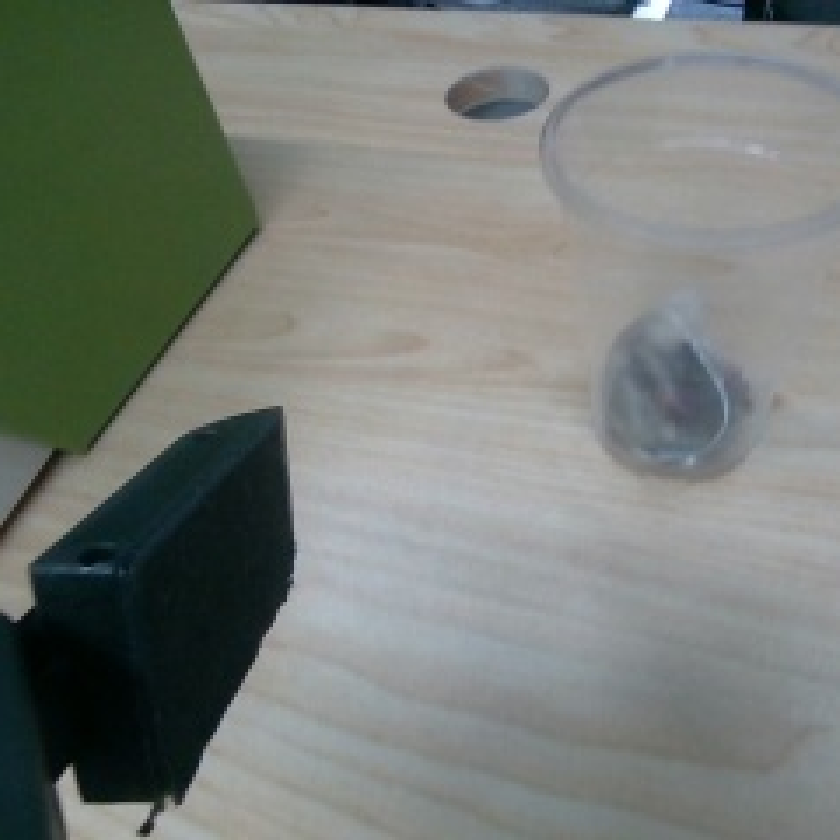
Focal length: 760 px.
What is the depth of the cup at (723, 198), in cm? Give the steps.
True span ≈ 9.2 cm
Opposite edges: (695, 54), (767, 418)
Span in pixels = √((767 − 695)² + (418 − 54)²) = 371 px
Depth = focal length × true span ÷ span in pixels = 760 × 9.2 ÷ 371 = 18.8 cm
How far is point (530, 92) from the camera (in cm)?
37.8
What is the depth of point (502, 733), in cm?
17.7
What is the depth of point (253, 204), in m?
0.302
